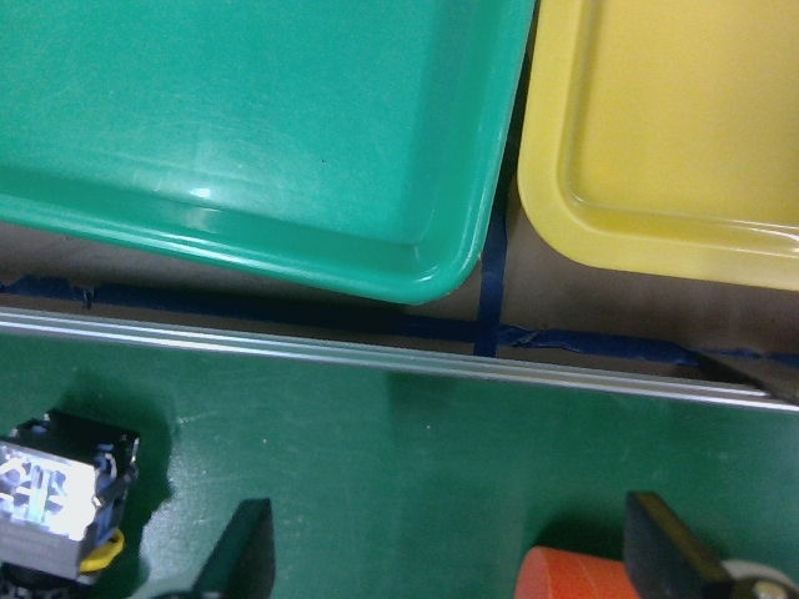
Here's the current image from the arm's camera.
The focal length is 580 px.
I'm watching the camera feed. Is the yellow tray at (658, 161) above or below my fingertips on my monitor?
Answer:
Above
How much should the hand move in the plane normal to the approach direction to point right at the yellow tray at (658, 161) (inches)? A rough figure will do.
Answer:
Right by 4 inches, up by 4 inches
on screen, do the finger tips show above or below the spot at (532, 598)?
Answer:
Above
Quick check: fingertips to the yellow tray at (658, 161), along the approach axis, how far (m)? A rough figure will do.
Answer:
0.09 meters
